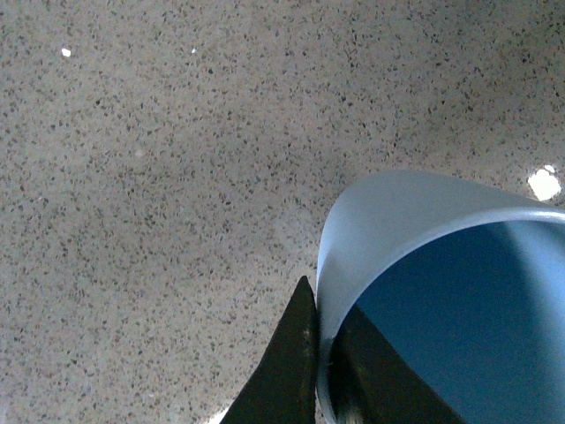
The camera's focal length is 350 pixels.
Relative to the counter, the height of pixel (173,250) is 0.0 in.
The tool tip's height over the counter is 4.2 in.
